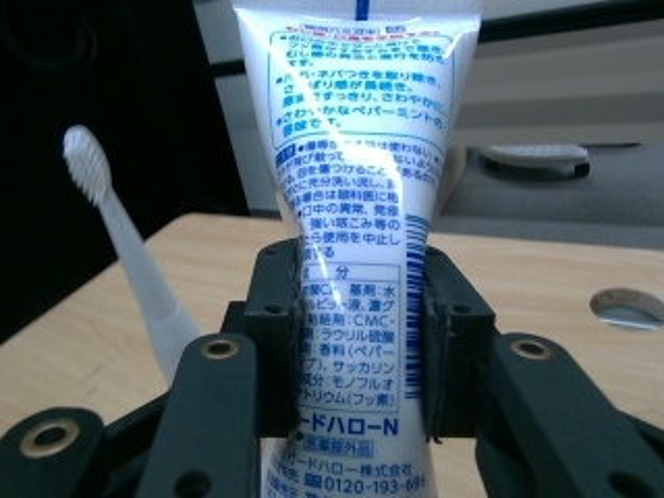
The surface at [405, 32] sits 9 centimeters from the camera.
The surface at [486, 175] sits 190 centimeters from the camera.
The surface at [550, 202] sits 163 centimeters from the camera.
